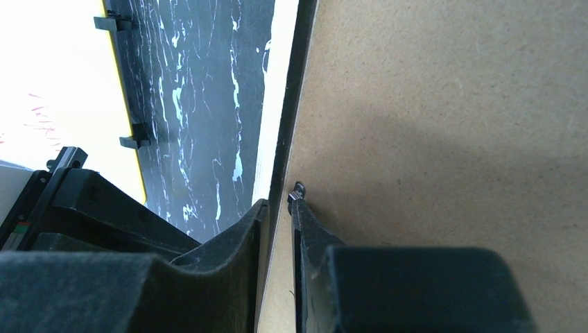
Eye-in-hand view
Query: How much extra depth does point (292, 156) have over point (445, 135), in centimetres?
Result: 6.3 cm.
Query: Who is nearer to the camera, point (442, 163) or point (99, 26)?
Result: Point (442, 163).
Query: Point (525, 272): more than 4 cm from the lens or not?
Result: Yes.
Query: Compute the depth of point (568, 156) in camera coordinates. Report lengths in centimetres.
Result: 6.7 cm.
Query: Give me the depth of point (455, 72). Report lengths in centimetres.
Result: 8.2 cm.
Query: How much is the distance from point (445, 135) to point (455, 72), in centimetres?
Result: 1.8 cm.
